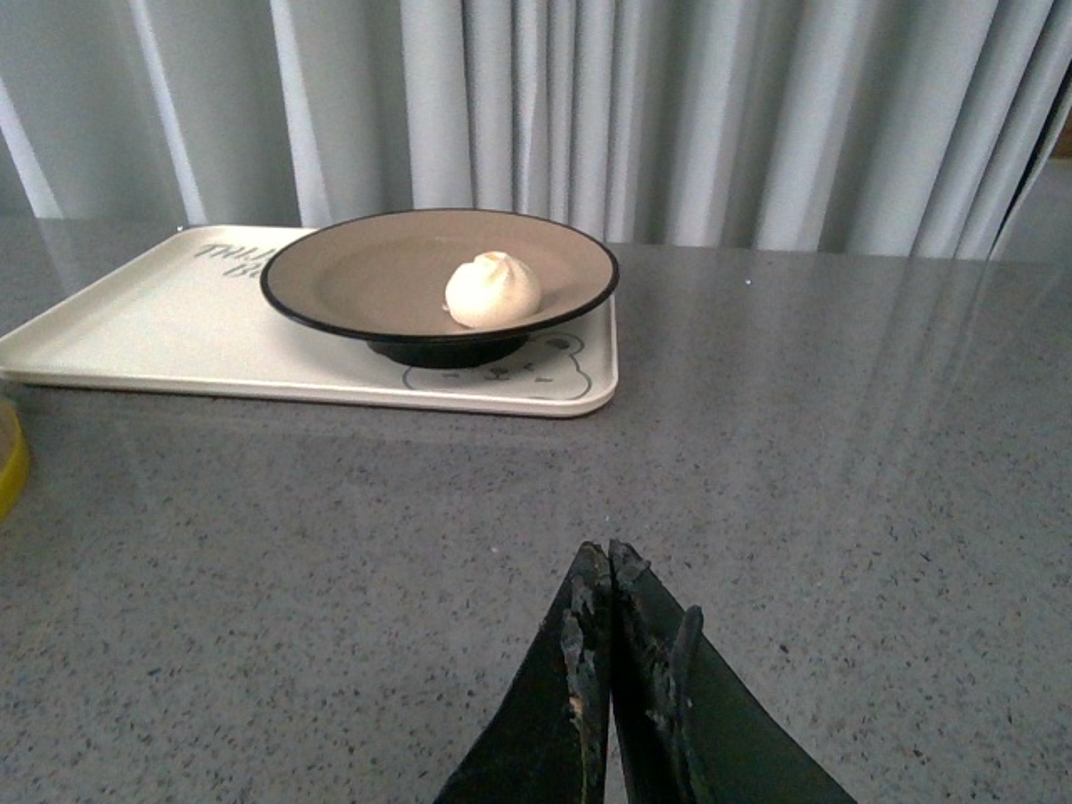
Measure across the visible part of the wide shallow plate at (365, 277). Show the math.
True span: about 21.3 cm
Opposite edges: (262, 288), (613, 288)
Apparent span = 613 - 262 = 351 px
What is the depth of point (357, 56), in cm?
58.3
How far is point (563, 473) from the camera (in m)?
0.336
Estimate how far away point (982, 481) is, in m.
0.338
